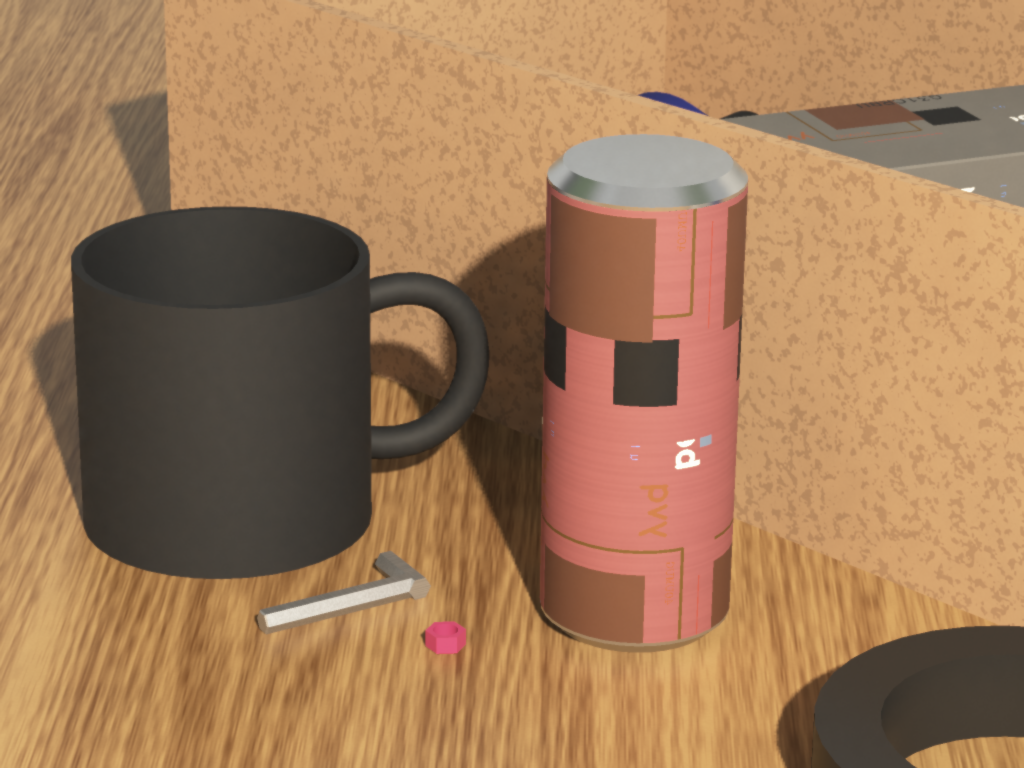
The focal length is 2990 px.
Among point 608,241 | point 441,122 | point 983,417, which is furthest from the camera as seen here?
point 441,122

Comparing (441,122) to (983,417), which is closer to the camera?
(983,417)

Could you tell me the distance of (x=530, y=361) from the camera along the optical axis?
3.102ft

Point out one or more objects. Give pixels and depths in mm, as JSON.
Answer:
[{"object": "hex key", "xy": [350, 597], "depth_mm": 836}, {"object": "mug", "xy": [242, 387], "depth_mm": 836}]

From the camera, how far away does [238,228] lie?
90.5 centimetres

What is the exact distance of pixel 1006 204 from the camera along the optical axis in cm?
80.2

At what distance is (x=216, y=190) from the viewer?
3.401ft

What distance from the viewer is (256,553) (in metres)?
0.86

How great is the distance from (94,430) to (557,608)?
0.15 meters

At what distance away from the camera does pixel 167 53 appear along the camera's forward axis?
1036mm

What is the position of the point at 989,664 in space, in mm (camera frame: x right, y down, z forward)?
(123, 72, 769)

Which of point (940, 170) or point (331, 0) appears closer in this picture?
point (940, 170)

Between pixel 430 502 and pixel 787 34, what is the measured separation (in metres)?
0.34

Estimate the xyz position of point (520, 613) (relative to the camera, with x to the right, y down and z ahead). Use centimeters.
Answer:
(0.2, 6.4, 84.0)

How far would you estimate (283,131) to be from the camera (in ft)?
3.29

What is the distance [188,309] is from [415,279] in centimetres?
8.1

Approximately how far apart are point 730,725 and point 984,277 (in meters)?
0.14

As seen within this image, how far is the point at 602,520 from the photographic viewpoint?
80.2cm
